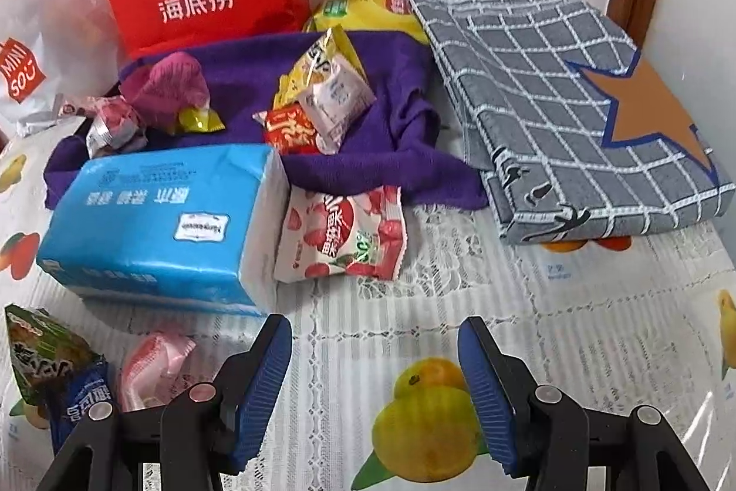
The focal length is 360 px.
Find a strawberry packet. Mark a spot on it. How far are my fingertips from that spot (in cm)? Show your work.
Where the fingertips would meet: at (377, 330), depth ≈ 12.9 cm
Strawberry packet: at (344, 236), depth ≈ 19.5 cm
Ahead = object depth − fingertip depth = 19.5 − 12.9 = 6.6 cm
Right of the fingertips ≈ -1.7 cm
Down from the fingertips ≈ -3.3 cm
Straight-line distance = √(ahead² + right² + down²) = √(6.6² + (-1.7)² + (-3.3)²) = 7.6 cm
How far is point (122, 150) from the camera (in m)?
0.244
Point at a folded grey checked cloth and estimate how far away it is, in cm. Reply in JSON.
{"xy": [573, 96], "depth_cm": 28.4}
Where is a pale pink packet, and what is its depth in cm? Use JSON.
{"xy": [156, 360], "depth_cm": 14.4}
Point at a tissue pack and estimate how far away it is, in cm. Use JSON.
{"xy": [162, 225], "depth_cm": 15.7}
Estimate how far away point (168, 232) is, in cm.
15.4
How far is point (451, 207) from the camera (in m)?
0.235
